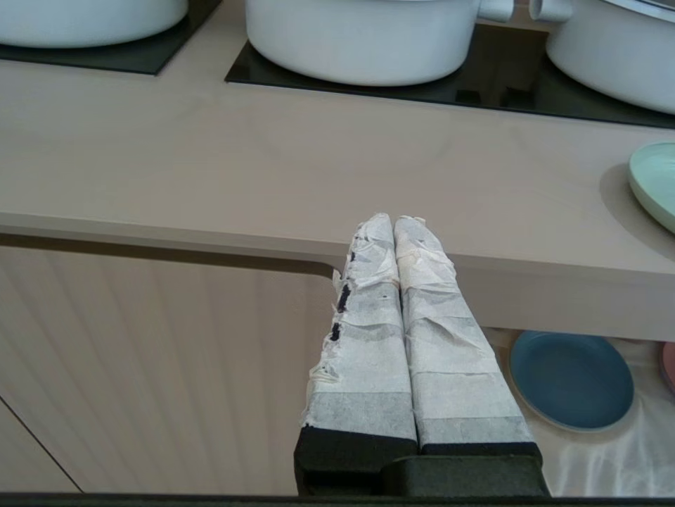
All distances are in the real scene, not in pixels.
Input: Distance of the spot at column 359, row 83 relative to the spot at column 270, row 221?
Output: Around 10.7 inches.
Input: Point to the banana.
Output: No banana visible.
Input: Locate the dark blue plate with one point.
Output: column 571, row 380
